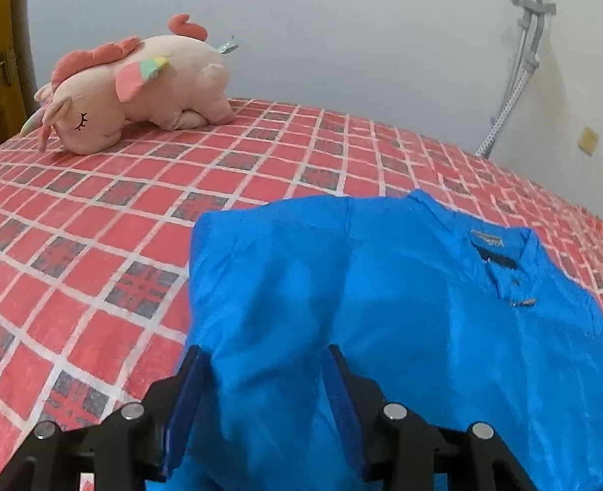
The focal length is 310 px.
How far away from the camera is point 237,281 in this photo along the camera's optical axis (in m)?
0.143

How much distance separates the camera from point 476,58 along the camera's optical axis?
68.0cm

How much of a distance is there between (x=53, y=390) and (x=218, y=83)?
437 mm

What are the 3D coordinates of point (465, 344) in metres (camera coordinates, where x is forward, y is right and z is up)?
(0.148, 0.093, -0.051)

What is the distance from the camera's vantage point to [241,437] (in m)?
0.096

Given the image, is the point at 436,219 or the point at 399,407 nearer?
the point at 399,407

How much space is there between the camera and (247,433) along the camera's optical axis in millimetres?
97

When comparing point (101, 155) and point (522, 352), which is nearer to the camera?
point (522, 352)

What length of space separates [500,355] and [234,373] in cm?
15.0

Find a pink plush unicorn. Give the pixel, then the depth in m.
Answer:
(135,90), 0.308 m

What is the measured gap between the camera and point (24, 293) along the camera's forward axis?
0.541 feet

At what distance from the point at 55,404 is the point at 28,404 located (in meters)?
0.022

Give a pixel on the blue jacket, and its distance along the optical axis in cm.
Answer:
[438, 331], 15.0 cm

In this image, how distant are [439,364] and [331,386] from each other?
0.069 m

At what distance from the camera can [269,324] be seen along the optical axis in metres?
0.130

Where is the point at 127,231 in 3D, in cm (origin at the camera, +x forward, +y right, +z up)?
(23.3, -14.7, 1.5)

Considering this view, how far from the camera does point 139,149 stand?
0.351 metres

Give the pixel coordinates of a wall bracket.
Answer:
[524, 25]

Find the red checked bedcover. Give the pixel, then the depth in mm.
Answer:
[27,261], 188 mm

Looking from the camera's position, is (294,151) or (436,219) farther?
(294,151)

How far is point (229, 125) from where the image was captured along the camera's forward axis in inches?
17.14
